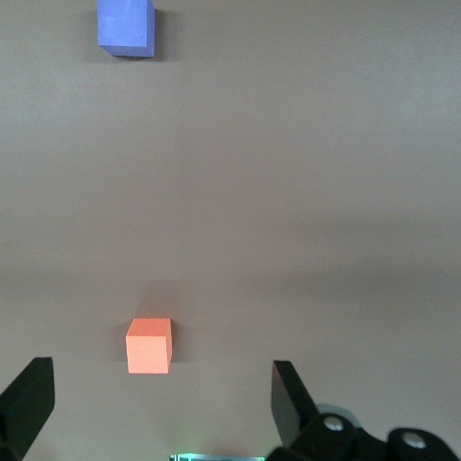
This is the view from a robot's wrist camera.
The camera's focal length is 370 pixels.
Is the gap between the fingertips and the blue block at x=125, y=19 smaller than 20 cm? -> no
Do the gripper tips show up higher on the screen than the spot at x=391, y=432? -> yes
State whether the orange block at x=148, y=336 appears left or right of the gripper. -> left
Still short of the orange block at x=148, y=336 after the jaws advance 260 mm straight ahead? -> yes
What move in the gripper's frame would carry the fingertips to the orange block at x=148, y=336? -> left by 4.9 cm, down by 14.1 cm, forward by 37.7 cm
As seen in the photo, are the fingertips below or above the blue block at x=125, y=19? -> below
